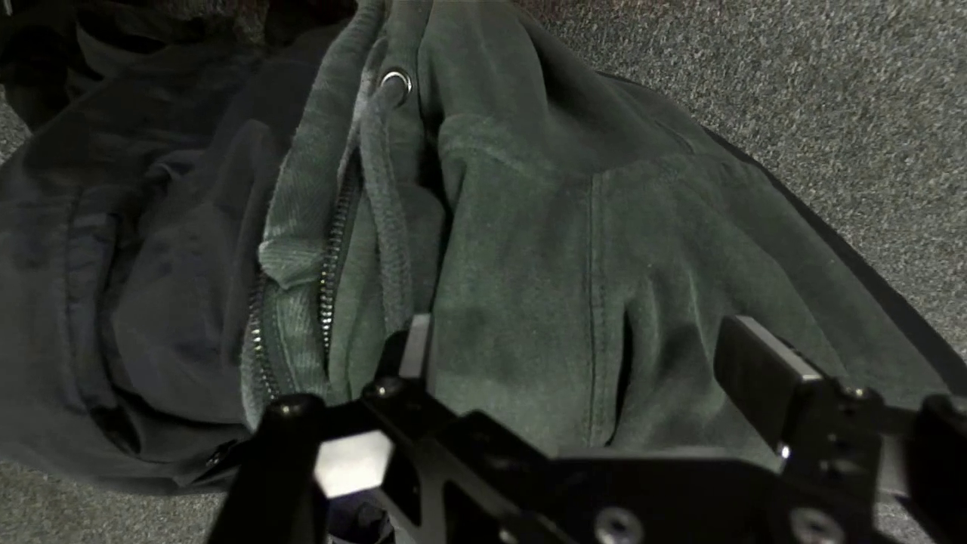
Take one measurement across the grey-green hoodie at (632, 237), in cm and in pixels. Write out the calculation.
Actual size: about 21.3 cm
Edge pixels: (271, 203), (843, 257)
Size in the image = sqrt((843 - 271)^2 + (257 - 203)^2) = 575 px
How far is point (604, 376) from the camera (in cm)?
16.3
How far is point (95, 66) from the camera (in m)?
0.745
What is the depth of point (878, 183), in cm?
90.5
